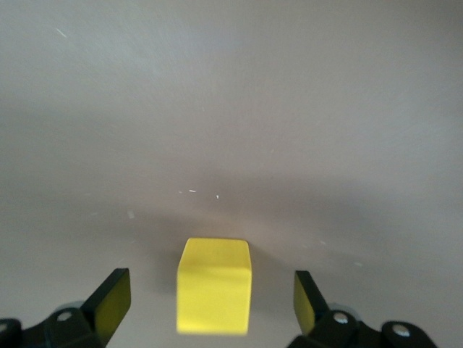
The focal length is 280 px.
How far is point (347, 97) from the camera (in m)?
0.205
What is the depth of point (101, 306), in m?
0.117
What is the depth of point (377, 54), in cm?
19.8
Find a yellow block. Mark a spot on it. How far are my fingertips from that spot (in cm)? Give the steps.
Where the fingertips would meet: pixel (214, 277), depth ≈ 16.4 cm
Yellow block: pixel (214, 273), depth ≈ 18.0 cm
Forward = object depth - fingertip depth = 18.0 - 16.4 = 1.6 cm
Right of the fingertips ≈ -0.1 cm
Down from the fingertips ≈ 0.4 cm
Straight-line distance = √(forward² + right² + down²) = √(1.6² + (-0.1)² + 0.4²) = 1.7 cm
